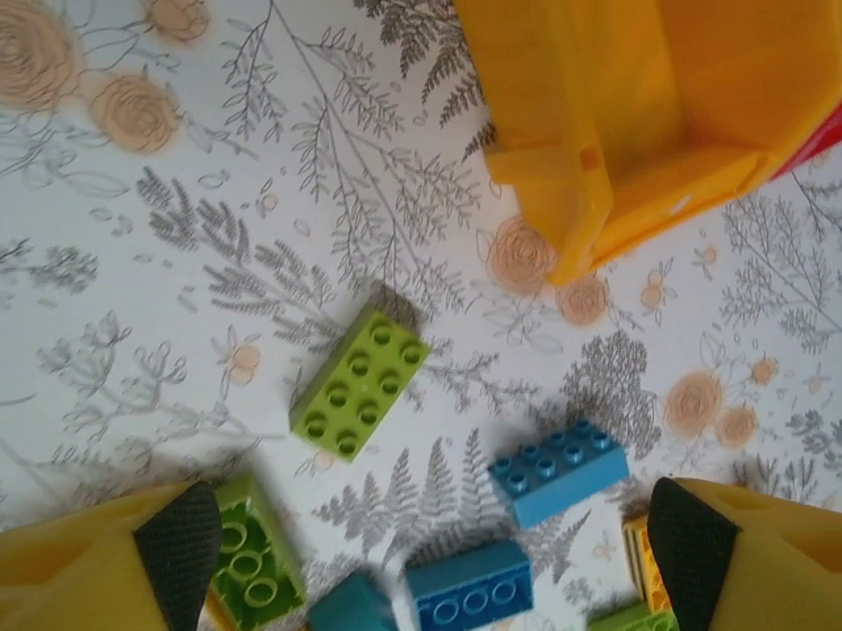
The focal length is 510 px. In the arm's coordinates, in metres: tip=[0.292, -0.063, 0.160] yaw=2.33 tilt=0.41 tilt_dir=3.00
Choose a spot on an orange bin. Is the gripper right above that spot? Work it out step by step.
Orange bin: at (641, 112)
Going straight down, the gripper lands at: (326, 332)
Gap right in the picture ≈ 0.158 m
Gap up in the picture ≈ 0.098 m
Picture right, in the arm's axes = (cos(yaw), sin(yaw)) = (cos(2.33), sin(2.33)) = (-0.688, 0.725)
Picture up, in the arm's axes = (-sin(yaw), cos(yaw)) = (-0.725, -0.688)
Move = gap right * picture right + gap up * picture up = 0.158 * (-0.688, 0.725) + 0.098 * (-0.725, -0.688) = (-0.180, 0.047) m
Target = tip + move = (0.292, -0.063) + (-0.180, 0.047) = (0.112, -0.016) m
Distance to move = sqrt((-0.180)^2 + 0.047^2) = 0.186 m
Lined up (within 0.02 m)? 0.186 >= 0.02, so no
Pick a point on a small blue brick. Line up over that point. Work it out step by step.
Small blue brick: at (554, 473)
Going straight down, the gripper lands at: (326, 332)
Gap right in the picture ≈ 0.102 m
Gap up in the picture ≈ -0.074 m
Picture right, in the arm's axes = (cos(yaw), sin(yaw)) = (cos(2.33), sin(2.33)) = (-0.688, 0.725)
Picture up, in the arm's axes = (-sin(yaw), cos(yaw)) = (-0.725, -0.688)
Move = gap right * picture right + gap up * picture up = 0.102 * (-0.688, 0.725) + (-0.074) * (-0.725, -0.688) = (-0.017, 0.125) m
Target = tip + move = (0.292, -0.063) + (-0.017, 0.125) = (0.275, 0.062) m
Distance to move = sqrt((-0.017)^2 + 0.125^2) = 0.126 m
Lined up to begin with (within 0.02 m)? 0.126 >= 0.02, so no
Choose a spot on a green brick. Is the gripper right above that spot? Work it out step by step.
Green brick: at (370, 368)
Going straight down, the gripper lands at: (326, 332)
Gap right in the picture ≈ 0.014 m
Gap up in the picture ≈ -0.012 m
Picture right, in the arm's axes = (cos(yaw), sin(yaw)) = (cos(2.33), sin(2.33)) = (-0.688, 0.725)
Picture up, in the arm's axes = (-sin(yaw), cos(yaw)) = (-0.725, -0.688)
Move = gap right * picture right + gap up * picture up = 0.014 * (-0.688, 0.725) + (-0.012) * (-0.725, -0.688) = (-0.001, 0.018) m
Target = tip + move = (0.292, -0.063) + (-0.001, 0.018) = (0.291, -0.045) m
Distance to move = sqrt((-0.001)^2 + 0.018^2) = 0.018 m
Lined up (within 0.02 m)? 0.018 < 0.02, so yes
